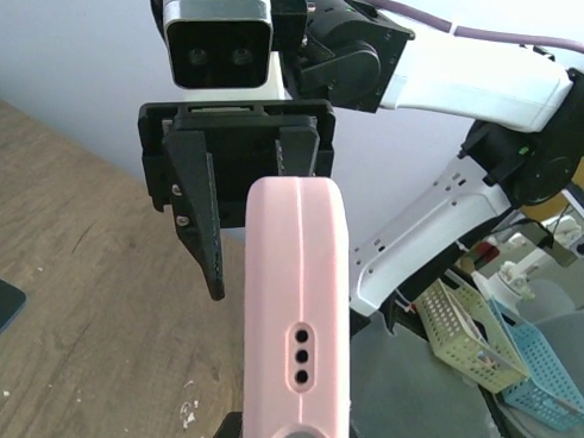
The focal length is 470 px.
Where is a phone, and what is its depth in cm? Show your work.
Pixel: (295, 436)
Endpoints: (245, 362), (349, 364)
Size in the image = √((349 - 245)² + (364 - 362)²) = 104 px
Actual size ≈ 1.3 cm
Distance from the camera = focal length × actual size / size in the image = 470 × 1.3 / 104 = 5.9 cm
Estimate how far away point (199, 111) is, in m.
0.234
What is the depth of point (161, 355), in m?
0.508
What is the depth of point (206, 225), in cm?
20.1
